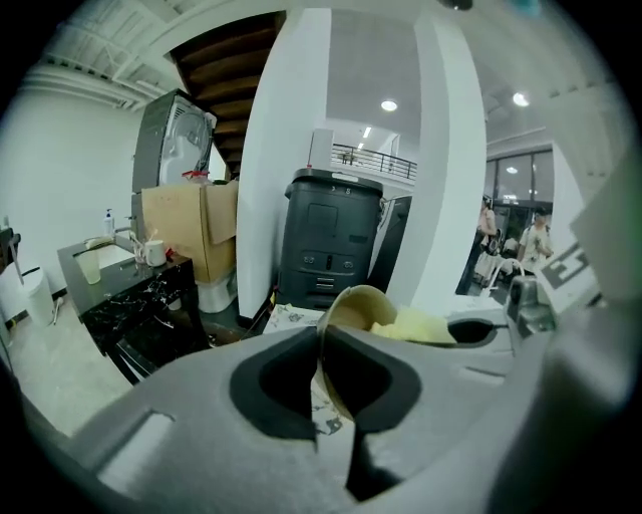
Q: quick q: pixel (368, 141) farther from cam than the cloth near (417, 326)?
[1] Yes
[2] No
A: [1] Yes
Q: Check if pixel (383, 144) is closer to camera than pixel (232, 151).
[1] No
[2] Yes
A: [1] No
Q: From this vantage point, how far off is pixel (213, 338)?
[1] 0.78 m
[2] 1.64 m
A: [1] 0.78 m
